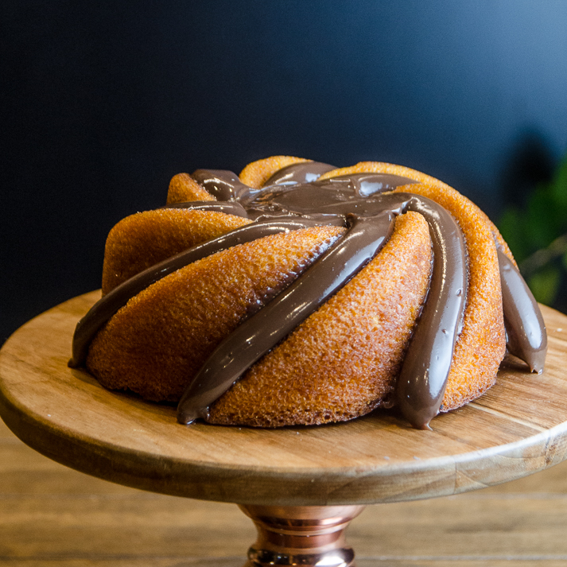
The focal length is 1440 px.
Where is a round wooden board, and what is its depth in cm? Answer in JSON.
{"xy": [305, 454], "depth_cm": 63.9}
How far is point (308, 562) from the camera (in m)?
0.792
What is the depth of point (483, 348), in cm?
71.1
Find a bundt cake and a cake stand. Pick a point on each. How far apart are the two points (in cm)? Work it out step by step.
Bundt cake: pixel (308, 297), depth ≈ 66.9 cm
Cake stand: pixel (300, 517), depth ≈ 76.3 cm
Difference across the image ≈ 11.0 cm
Depth difference = 76.3 − 66.9 = 9.4 cm
Straight-line distance = √(difference across the image² + depth difference²) = √(11.0² + 9.4²) = 14.5 cm
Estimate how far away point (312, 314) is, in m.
0.672
